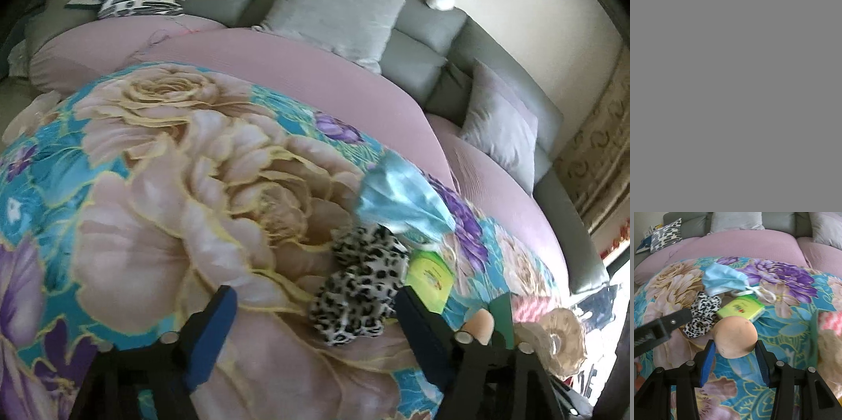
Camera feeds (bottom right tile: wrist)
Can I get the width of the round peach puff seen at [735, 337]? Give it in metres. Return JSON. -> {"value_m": 0.05}
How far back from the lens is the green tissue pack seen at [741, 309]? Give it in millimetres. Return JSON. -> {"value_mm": 166}
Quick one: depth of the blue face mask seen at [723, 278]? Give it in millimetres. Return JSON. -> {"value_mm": 175}
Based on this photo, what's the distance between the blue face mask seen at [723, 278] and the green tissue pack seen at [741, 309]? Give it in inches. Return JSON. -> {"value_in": 2}
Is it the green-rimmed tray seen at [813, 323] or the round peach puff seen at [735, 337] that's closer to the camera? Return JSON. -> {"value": "round peach puff"}
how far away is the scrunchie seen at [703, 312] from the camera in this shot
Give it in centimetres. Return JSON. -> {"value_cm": 16}
